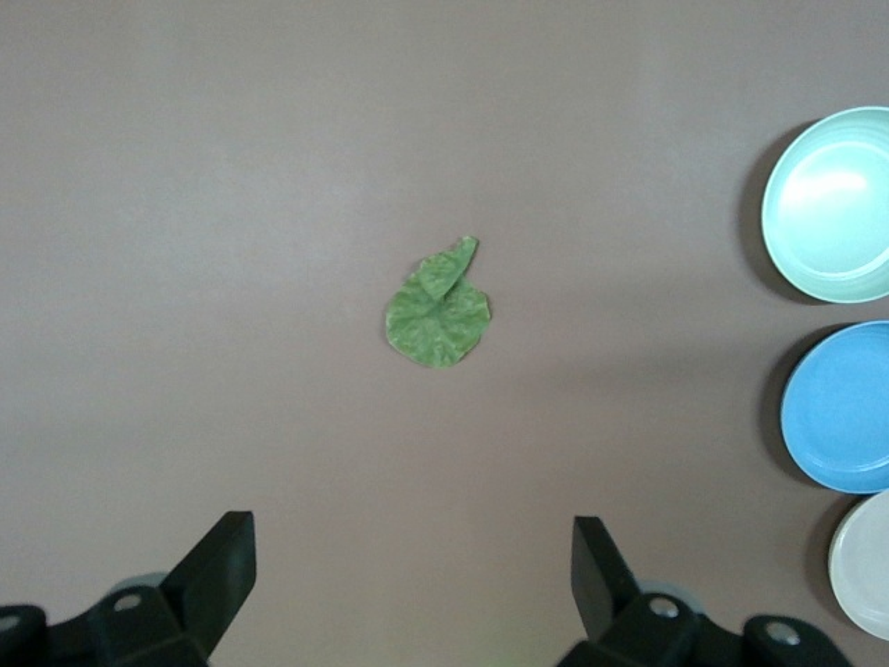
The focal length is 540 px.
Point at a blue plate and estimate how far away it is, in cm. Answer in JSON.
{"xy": [835, 409], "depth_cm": 60.5}
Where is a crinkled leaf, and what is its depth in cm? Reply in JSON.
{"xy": [436, 316], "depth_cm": 59.9}
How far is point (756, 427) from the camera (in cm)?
62.0
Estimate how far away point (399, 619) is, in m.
0.657
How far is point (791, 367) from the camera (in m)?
0.609
